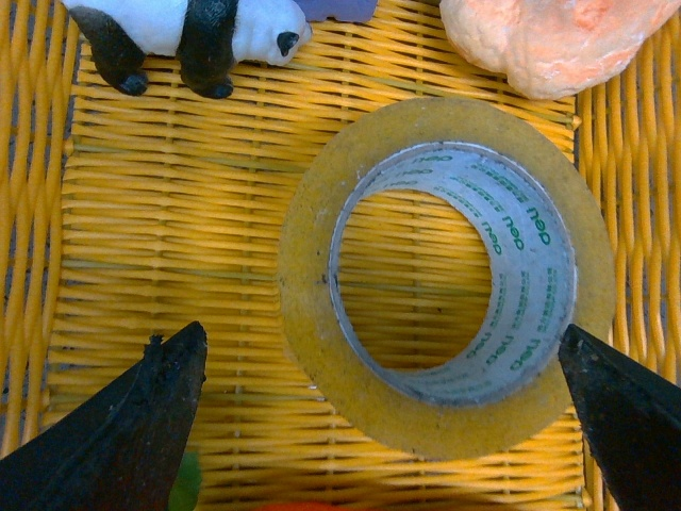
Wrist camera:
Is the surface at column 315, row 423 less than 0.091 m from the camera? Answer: No
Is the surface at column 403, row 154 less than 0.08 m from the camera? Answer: No
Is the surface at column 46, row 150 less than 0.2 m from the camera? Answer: Yes
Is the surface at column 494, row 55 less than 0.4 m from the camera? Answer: Yes
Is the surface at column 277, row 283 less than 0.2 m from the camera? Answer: Yes
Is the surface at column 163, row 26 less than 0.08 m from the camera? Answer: No
